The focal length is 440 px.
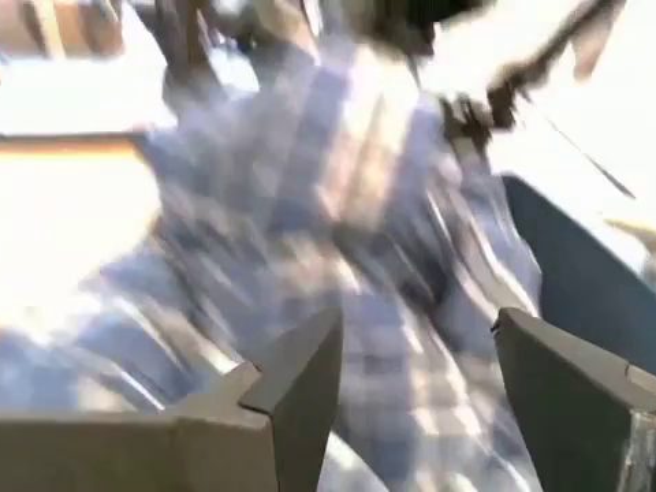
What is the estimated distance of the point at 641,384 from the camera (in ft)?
0.193

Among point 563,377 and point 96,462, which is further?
point 563,377

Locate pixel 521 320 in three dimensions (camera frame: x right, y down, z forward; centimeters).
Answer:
(3.7, 1.4, 8.1)

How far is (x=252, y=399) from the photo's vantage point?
0.065 metres

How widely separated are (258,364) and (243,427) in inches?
0.75

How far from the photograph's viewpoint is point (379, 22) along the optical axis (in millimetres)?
247

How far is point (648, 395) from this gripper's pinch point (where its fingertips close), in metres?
0.058

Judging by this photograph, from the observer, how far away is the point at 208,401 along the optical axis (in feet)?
0.216

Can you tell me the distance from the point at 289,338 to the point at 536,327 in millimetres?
47

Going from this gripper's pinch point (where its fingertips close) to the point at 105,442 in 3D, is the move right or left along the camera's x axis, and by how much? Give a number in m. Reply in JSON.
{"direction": "left", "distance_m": 0.039}

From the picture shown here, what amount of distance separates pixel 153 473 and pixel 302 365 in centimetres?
3.7

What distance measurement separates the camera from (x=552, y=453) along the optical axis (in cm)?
5.2

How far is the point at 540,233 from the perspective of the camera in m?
0.351

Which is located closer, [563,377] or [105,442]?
[105,442]

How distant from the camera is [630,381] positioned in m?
0.059

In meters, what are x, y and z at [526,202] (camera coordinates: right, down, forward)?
(0.169, -0.037, 0.363)

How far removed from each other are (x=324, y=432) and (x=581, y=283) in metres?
0.302

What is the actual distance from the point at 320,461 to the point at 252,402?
0.031 meters

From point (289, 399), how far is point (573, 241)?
32.5 cm

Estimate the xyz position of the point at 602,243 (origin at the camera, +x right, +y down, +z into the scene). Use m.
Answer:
(0.203, -0.002, 0.310)

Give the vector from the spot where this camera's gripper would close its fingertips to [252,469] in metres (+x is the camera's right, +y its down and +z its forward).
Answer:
(-0.029, 0.009, -0.050)

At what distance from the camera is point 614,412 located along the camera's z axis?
0.055 metres

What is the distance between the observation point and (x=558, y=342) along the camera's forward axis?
0.235 ft
